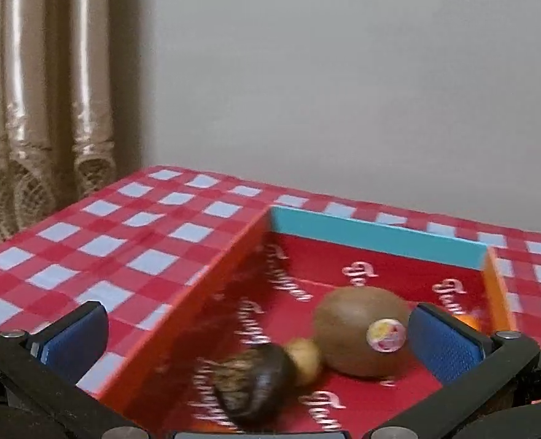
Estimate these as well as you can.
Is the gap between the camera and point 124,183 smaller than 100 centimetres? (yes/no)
Yes.

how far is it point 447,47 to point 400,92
Estimated: 8 centimetres.

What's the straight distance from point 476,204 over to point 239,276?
Approximately 36 centimetres.

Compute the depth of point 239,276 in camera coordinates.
The depth is 29 centimetres.

